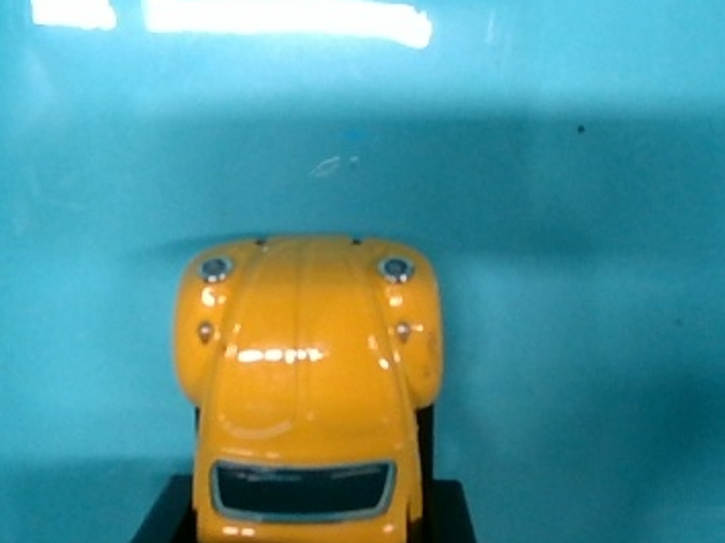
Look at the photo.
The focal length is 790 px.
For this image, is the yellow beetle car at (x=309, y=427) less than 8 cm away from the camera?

no

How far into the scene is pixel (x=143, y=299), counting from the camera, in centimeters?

I'd estimate 16 cm.

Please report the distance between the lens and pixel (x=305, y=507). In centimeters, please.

About 13 cm.

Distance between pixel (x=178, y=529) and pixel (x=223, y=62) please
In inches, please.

3 in

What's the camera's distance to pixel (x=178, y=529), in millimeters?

It's about 139 mm away.

